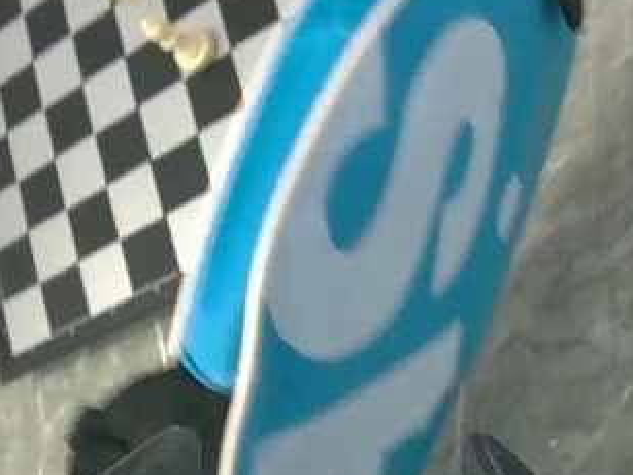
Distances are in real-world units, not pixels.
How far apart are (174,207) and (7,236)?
139 millimetres

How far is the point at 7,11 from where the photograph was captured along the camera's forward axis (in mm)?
627

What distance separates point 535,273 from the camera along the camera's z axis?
1.422 ft

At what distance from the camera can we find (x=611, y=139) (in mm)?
425

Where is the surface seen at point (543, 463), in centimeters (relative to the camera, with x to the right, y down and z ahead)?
(10.9, 10.8, 41.6)

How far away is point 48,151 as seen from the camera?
1.931 feet

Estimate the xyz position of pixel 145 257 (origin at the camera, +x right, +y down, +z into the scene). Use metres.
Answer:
(-0.101, 0.013, 0.536)

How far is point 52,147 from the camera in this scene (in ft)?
1.927

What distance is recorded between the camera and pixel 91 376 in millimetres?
571

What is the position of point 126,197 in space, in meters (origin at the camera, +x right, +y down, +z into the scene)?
(-0.113, -0.023, 0.548)

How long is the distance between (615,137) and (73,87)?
0.338m

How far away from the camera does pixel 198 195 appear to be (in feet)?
1.710

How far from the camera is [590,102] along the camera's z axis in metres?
0.434

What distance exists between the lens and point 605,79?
432 millimetres

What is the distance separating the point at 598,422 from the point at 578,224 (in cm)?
9.5
